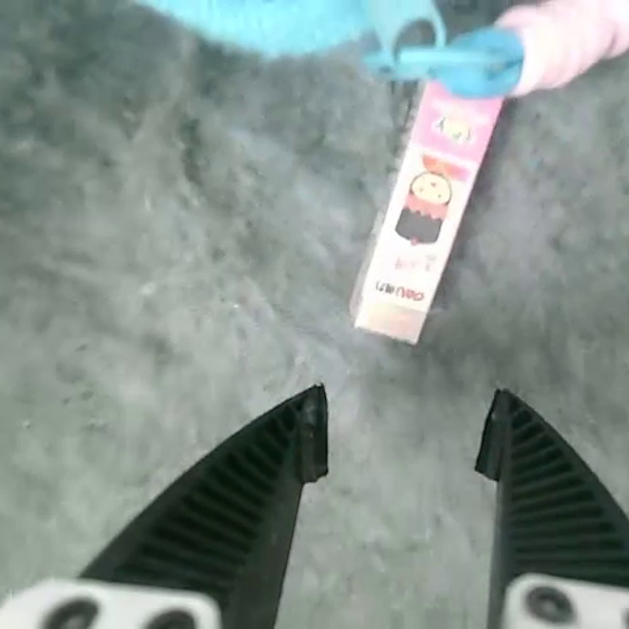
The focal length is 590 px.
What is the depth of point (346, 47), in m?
0.130
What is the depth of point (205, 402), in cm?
15.1
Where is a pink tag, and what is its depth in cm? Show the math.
Location: (413, 239)
Edges: (380, 333), (463, 98)
Size in pixels = √((463 - 380)² + (333 - 98)²) = 249 px
Real size ≈ 5.3 cm
Distance from the camera = focal length × real size / size in pixels = 590 × 5.3 / 249 = 12.6 cm
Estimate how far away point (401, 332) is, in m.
0.135
